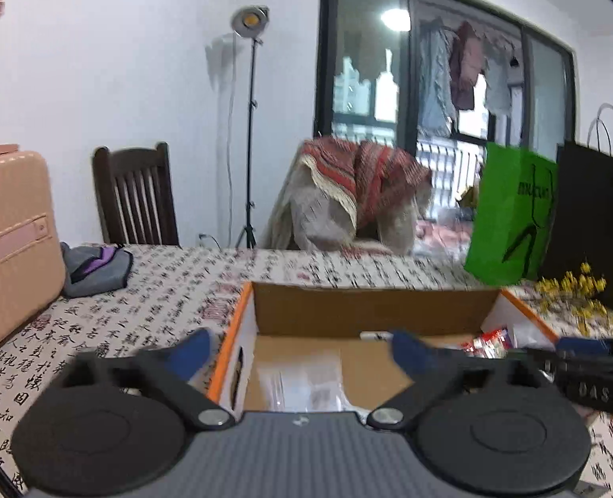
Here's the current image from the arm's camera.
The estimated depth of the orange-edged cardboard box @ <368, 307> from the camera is 32.9 centimeters.
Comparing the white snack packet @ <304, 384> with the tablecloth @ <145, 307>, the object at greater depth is the tablecloth.
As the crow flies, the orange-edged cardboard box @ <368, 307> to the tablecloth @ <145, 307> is 29.9 centimeters.
